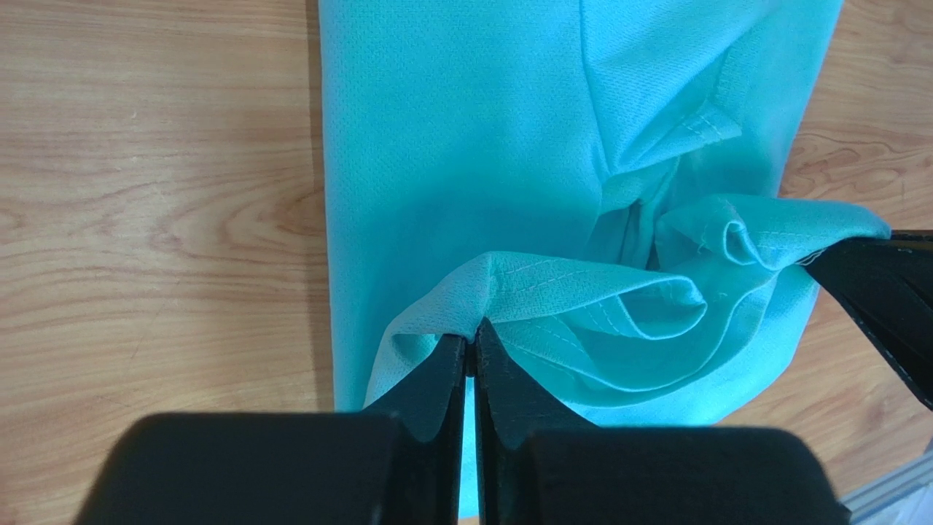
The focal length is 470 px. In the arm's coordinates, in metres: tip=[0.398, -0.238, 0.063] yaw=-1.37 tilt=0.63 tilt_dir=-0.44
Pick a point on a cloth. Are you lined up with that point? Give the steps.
Cloth: at (558, 132)
Where the gripper would land if it went straight down: (431, 281)
Offset right in the picture: about 0.050 m
Offset up in the picture: about 0.054 m
Picture right, in the arm's axes = (cos(yaw), sin(yaw)) = (cos(-1.37), sin(-1.37)) = (0.199, -0.980)
Picture up, in the arm's axes = (-sin(yaw), cos(yaw)) = (0.980, 0.199)
Move = offset right * picture right + offset up * picture up = 0.050 * (0.199, -0.980) + 0.054 * (0.980, 0.199) = (0.063, -0.038) m
Target = tip + move = (0.398, -0.238) + (0.063, -0.038) = (0.461, -0.276) m
Length of the move = sqrt(0.063^2 + (-0.038)^2) = 0.074 m
Lined up (within 0.02 m)? 0.074 >= 0.02, so no
